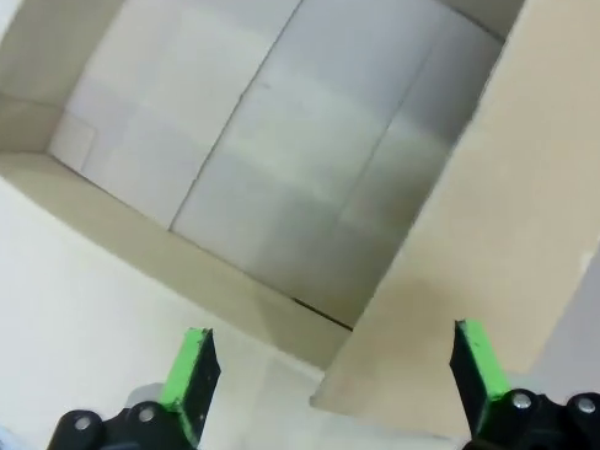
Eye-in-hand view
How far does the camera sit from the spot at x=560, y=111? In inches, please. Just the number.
6.9
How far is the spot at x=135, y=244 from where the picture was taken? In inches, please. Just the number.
10.1
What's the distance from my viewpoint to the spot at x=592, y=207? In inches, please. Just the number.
7.8
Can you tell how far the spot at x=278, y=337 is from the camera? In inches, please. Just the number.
9.6
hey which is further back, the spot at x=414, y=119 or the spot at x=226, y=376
spot at x=414, y=119
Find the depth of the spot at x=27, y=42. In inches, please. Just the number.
8.8
